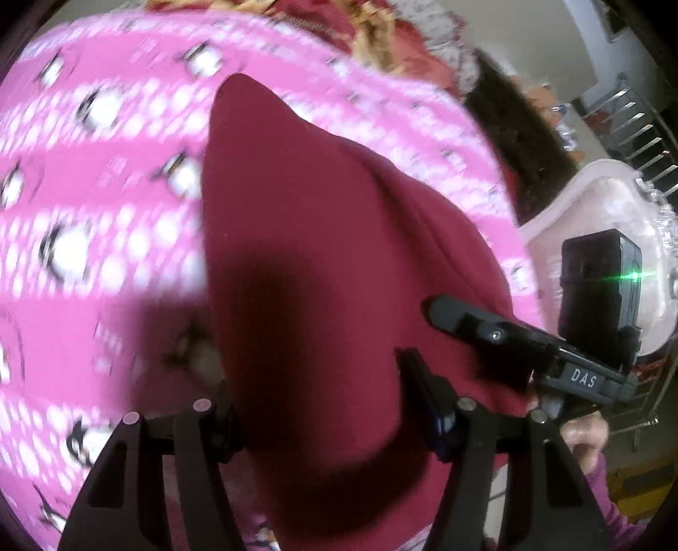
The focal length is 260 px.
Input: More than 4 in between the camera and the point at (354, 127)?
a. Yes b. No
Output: a.
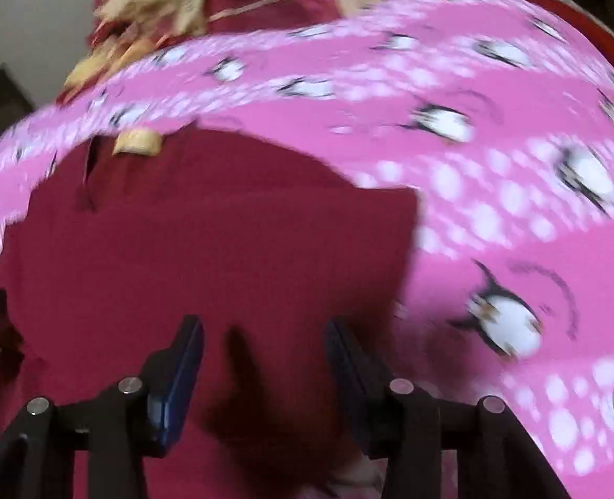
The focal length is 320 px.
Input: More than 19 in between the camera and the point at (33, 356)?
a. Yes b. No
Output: b.
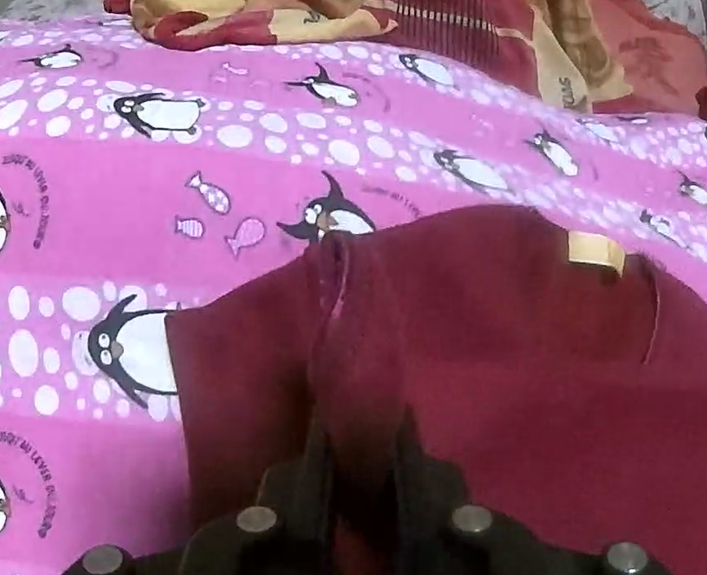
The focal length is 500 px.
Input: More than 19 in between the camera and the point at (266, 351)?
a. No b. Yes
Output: a.
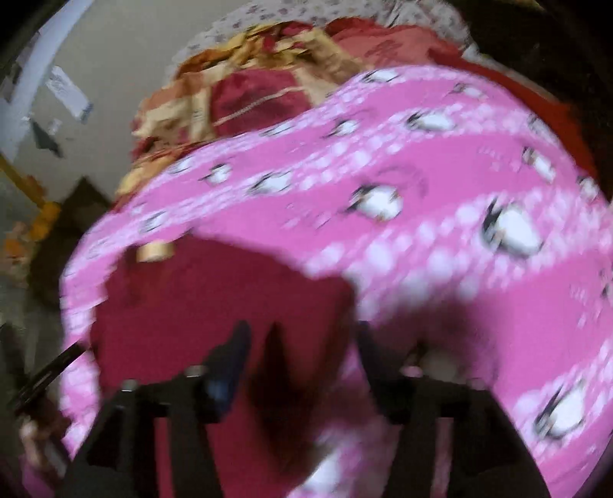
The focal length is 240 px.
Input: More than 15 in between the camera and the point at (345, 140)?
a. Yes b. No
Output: b.
